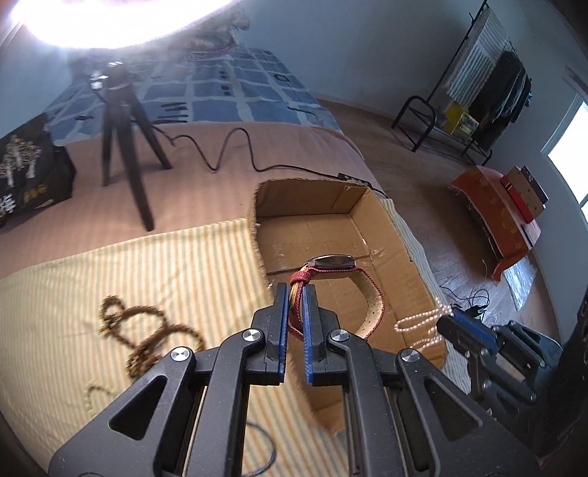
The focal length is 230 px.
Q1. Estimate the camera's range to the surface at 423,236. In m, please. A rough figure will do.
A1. 0.93 m

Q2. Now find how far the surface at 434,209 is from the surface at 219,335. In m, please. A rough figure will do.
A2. 1.27 m

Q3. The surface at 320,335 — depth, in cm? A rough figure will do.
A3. 8 cm

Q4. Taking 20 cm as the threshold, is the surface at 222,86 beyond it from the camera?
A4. yes

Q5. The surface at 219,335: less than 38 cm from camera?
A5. yes

